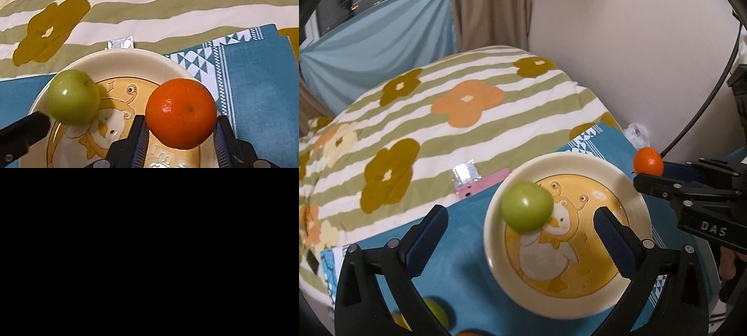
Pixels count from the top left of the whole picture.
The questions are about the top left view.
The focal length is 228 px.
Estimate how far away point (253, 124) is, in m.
0.192
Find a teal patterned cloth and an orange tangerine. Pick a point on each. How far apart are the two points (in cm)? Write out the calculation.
Teal patterned cloth: at (260, 86), depth ≈ 20.8 cm
Orange tangerine: at (181, 114), depth ≈ 10.0 cm
Offset across the image ≈ 7.7 cm
Depth offset = 20.8 - 10.0 = 10.8 cm
Straight-line distance = √(offset across the image² + depth offset²) = √(7.7² + 10.8²) = 13.3 cm
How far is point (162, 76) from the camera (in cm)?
21.6
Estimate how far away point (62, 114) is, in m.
0.191
